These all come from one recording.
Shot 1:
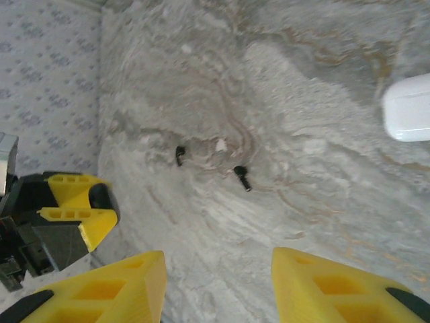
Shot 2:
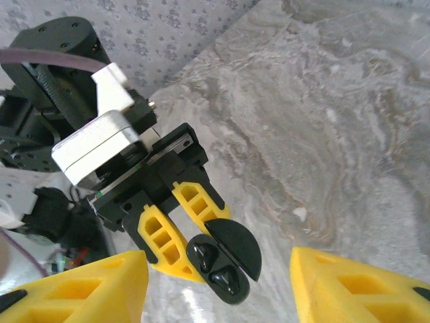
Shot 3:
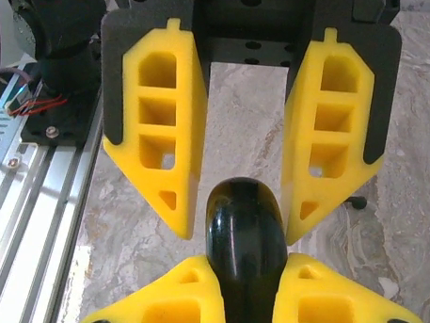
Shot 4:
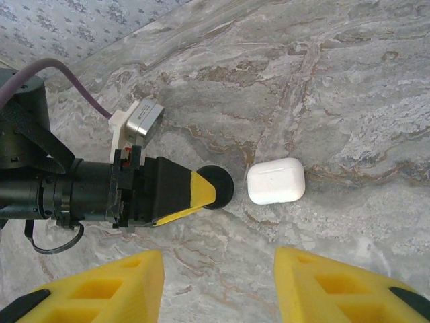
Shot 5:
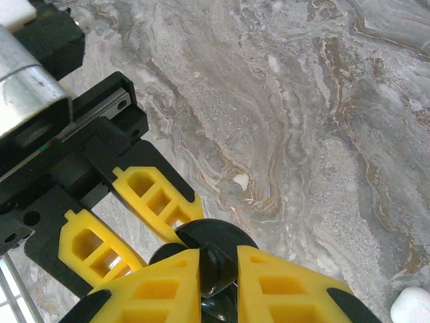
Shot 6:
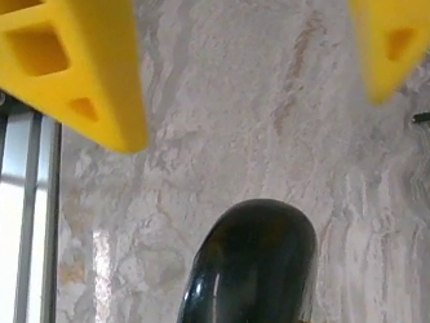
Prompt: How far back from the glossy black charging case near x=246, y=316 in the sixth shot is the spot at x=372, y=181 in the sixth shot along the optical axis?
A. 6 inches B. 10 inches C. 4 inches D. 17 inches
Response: B.

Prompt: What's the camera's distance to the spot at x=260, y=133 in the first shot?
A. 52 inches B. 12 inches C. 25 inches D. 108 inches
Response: B.

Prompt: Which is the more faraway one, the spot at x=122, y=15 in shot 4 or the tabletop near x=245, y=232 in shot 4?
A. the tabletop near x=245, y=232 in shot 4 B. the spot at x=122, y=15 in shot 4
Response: B.

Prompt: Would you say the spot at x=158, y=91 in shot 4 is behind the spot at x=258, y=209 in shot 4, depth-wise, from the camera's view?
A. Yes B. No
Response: A.

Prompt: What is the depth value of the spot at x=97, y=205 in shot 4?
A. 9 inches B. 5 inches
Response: A.

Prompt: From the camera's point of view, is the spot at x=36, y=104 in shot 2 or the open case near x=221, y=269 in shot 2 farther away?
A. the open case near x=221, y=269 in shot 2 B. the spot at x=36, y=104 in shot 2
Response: B.

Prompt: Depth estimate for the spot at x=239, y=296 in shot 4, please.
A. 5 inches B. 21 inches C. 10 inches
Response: C.

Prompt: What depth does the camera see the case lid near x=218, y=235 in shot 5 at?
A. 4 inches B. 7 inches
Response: A.

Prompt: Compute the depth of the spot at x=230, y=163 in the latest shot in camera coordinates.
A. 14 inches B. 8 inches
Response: A.

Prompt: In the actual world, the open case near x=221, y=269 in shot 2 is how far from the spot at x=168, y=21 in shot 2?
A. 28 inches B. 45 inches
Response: A.

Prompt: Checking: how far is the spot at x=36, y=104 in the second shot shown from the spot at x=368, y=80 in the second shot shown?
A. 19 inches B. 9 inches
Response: A.

